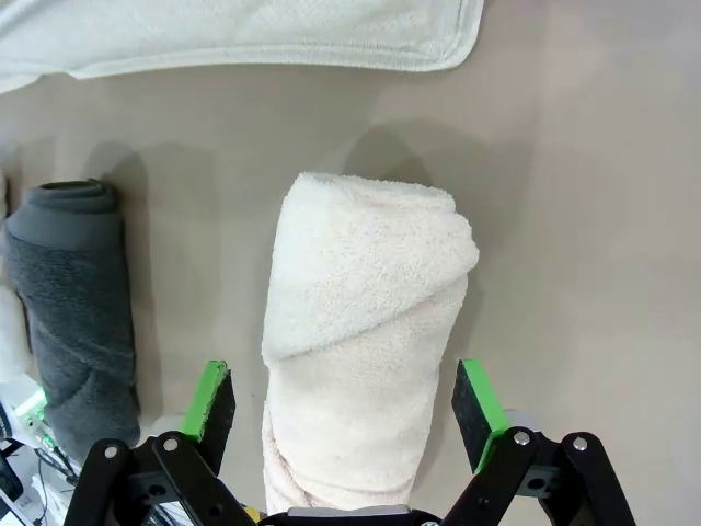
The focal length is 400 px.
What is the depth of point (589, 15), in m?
0.13
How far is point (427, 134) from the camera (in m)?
0.17
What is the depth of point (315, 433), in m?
0.15
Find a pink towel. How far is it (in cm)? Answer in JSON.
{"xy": [367, 308], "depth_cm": 12.4}
